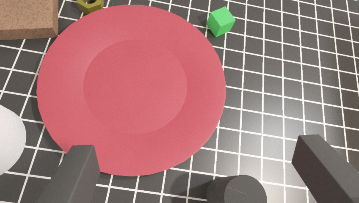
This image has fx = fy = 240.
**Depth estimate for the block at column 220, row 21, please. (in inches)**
13.4 inches.

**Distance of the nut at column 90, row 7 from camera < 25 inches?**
yep

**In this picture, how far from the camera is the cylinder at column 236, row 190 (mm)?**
About 225 millimetres from the camera.

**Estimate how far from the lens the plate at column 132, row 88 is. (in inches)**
The depth is 12.3 inches.

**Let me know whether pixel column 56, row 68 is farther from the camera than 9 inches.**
yep

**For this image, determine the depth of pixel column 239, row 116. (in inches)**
Depth: 12.8 inches.

